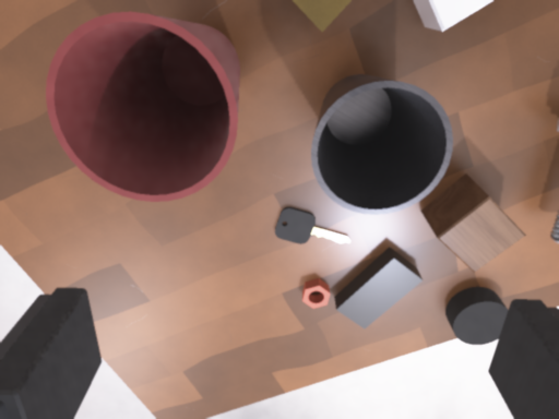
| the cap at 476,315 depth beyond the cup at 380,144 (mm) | 54 |
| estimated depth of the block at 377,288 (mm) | 317 |
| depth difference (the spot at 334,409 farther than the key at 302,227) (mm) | 1118 |
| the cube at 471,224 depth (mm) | 264 |
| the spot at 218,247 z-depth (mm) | 322 |
